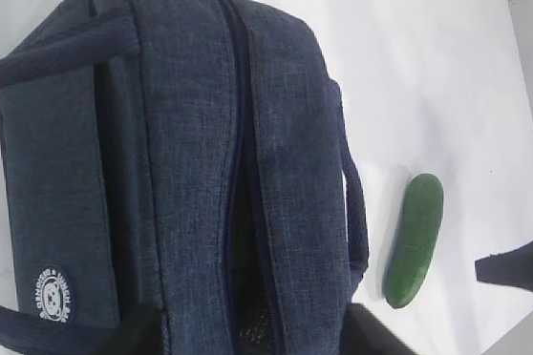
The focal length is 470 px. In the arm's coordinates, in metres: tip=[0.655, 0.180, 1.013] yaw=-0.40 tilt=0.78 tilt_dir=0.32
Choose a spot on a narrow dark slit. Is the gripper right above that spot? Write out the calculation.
Narrow dark slit: at (246, 240)
Going straight down, the gripper lands at: (24, 292)
Gap right in the image ≈ 0.062 m
Gap up in the image ≈ 0.031 m
Image right, in the arm's axes = (cos(yaw), sin(yaw)) = (cos(-0.40), sin(-0.40)) = (0.921, -0.389)
Image up, in the arm's axes = (-sin(yaw), cos(yaw)) = (0.389, 0.921)
Move = gap right × image right + gap up × image up = 0.062 × (0.921, -0.389) + 0.031 × (0.389, 0.921) = (0.069, 0.004) m
Target = tip + move = (0.655, 0.180) + (0.069, 0.004) = (0.724, 0.184) m
Length of the move = √(0.069² + 0.004²) = 0.069 m
Lined up (within 0.02 m)? 0.069 ≥ 0.02, so no
